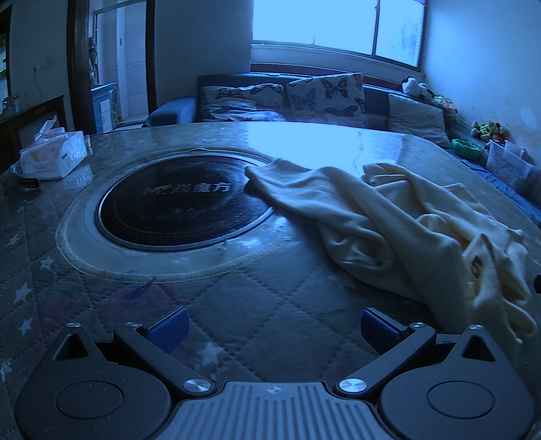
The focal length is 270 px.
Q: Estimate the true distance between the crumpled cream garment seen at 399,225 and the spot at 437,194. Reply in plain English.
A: Close to 0.14 m.
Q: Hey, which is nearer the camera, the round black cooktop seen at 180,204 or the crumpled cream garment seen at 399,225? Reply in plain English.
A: Should be the crumpled cream garment.
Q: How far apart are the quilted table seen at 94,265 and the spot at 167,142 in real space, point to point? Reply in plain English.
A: My estimate is 0.33 m.
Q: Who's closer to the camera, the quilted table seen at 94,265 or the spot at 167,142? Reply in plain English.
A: It's the quilted table seen at 94,265.
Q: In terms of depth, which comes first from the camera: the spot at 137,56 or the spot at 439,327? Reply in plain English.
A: The spot at 439,327.
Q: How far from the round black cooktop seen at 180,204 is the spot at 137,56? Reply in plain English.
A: 4.38 m or so.
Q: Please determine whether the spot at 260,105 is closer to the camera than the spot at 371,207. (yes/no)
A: no
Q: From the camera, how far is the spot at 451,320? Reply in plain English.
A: That's 0.14 m.
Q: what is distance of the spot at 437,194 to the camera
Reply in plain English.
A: The depth is 0.28 m.
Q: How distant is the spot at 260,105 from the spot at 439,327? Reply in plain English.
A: ~1.86 m
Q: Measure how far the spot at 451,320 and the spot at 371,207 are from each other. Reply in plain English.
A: Somewhere around 0.12 m.
